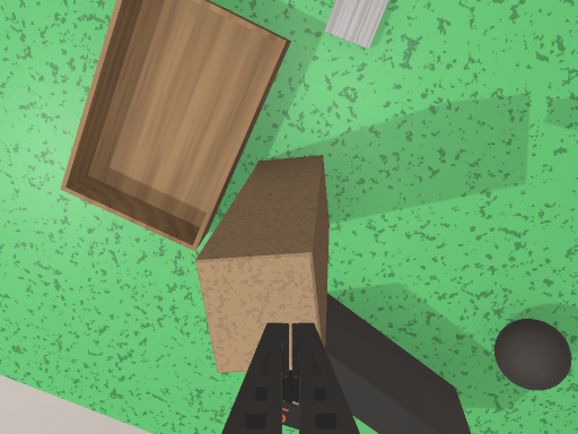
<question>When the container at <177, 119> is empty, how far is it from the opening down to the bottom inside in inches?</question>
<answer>1.0 inches</answer>
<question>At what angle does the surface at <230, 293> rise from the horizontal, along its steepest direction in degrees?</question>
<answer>0 degrees</answer>
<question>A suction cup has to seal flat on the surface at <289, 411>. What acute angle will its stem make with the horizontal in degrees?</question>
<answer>89 degrees</answer>
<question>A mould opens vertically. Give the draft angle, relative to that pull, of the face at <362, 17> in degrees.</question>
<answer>90 degrees</answer>
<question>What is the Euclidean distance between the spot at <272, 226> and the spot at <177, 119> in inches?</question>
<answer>5.0 inches</answer>
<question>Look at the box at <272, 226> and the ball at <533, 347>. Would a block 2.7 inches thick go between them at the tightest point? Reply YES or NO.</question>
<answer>YES</answer>
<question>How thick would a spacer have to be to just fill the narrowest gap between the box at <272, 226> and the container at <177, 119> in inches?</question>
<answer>0.4 inches</answer>
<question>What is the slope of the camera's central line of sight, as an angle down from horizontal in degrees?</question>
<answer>69 degrees</answer>
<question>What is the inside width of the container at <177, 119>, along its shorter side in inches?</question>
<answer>3.0 inches</answer>
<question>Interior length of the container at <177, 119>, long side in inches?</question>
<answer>4.6 inches</answer>
